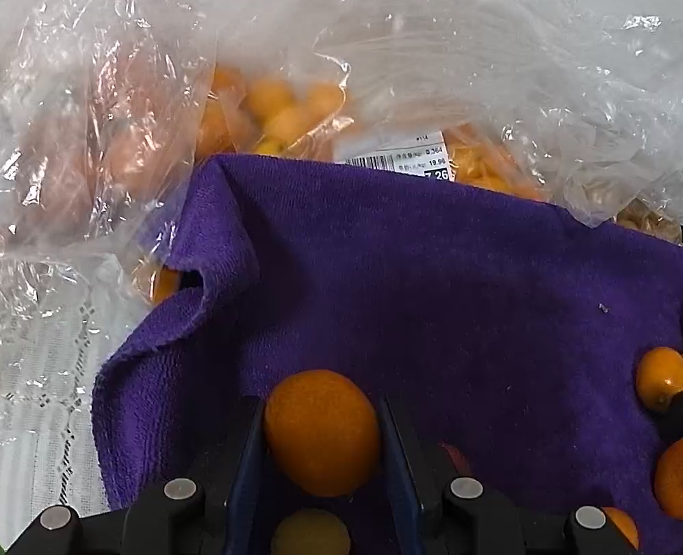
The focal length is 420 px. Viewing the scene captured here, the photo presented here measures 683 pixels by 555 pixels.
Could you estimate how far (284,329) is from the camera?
16.1 centimetres

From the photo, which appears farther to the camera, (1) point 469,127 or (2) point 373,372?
(1) point 469,127

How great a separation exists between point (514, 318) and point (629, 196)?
0.406 ft

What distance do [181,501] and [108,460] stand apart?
45 millimetres

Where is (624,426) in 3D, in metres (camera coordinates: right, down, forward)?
(0.143, 0.072, 0.166)

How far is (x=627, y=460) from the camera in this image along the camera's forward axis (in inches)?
6.10

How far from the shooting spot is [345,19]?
183 mm

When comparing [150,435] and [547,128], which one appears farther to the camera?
[547,128]

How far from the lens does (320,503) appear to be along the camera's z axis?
124 mm

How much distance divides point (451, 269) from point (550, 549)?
14.5cm

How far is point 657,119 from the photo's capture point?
20.7cm

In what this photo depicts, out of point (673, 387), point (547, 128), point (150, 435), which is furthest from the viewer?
point (547, 128)

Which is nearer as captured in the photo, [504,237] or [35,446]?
[35,446]

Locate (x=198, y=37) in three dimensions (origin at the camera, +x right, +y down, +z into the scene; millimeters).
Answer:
(-65, -113, 166)

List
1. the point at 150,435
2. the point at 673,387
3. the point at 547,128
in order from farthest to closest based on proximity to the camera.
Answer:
the point at 547,128, the point at 673,387, the point at 150,435

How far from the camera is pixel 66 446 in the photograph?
0.117 meters

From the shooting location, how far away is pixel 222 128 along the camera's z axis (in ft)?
0.585

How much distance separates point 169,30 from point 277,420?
0.170 m

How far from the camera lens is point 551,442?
0.154 m

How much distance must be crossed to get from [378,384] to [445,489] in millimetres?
80

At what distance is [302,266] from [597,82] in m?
0.214

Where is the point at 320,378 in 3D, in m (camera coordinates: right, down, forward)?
(-0.006, 0.028, 0.114)

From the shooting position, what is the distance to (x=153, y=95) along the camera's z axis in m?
0.152
